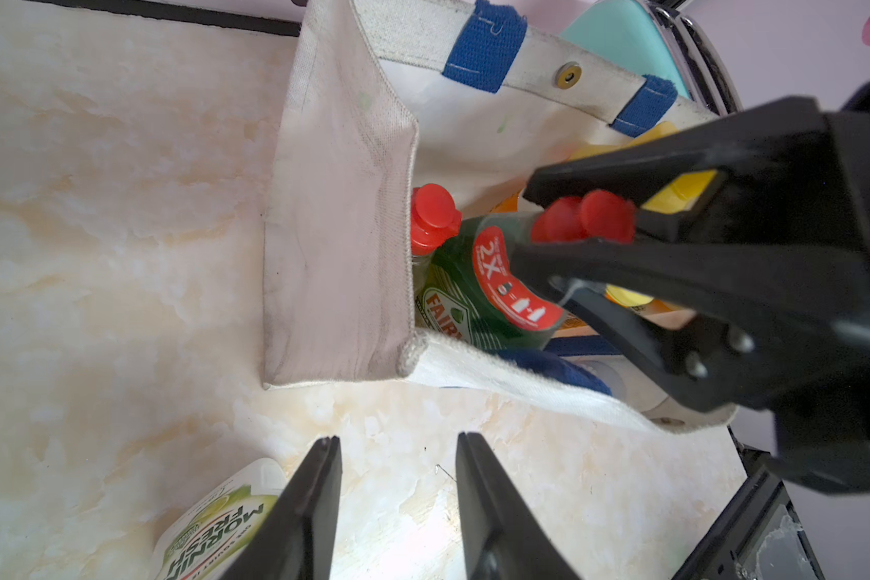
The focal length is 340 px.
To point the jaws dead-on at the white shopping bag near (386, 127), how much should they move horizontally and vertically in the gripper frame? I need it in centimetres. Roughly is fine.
Needs 0 cm to the left and 7 cm up to point at the white shopping bag near (386, 127).

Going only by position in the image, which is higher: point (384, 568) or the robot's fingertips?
In the image, the robot's fingertips appear higher than point (384, 568).

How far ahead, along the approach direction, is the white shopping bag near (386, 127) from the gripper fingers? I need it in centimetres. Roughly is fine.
About 7 cm, forward only.

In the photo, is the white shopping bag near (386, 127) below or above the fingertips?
The white shopping bag near (386, 127) appears above the fingertips in the photo.

